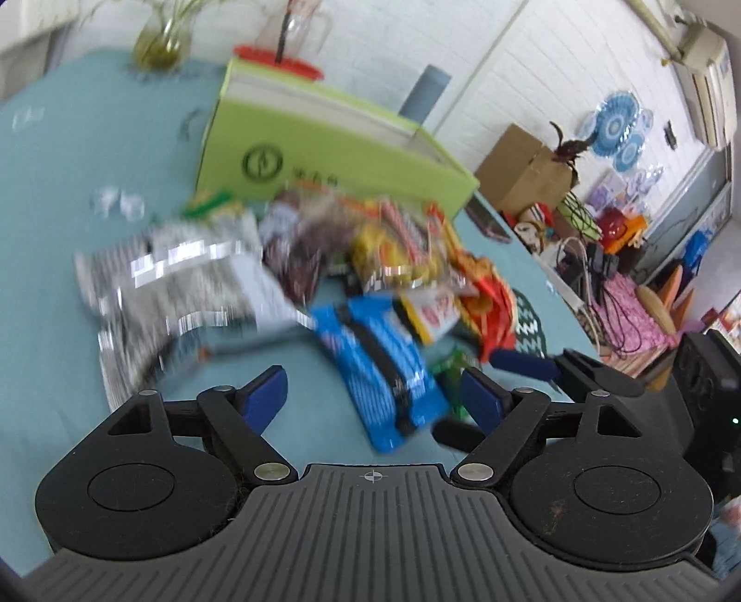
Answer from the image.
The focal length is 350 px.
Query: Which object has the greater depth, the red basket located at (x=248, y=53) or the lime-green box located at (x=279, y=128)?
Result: The red basket.
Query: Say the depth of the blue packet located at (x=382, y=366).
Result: 20.5 cm.
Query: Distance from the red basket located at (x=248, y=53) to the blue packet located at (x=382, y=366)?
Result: 62.0 cm.
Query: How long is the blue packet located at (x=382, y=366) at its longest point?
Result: 9.7 cm.
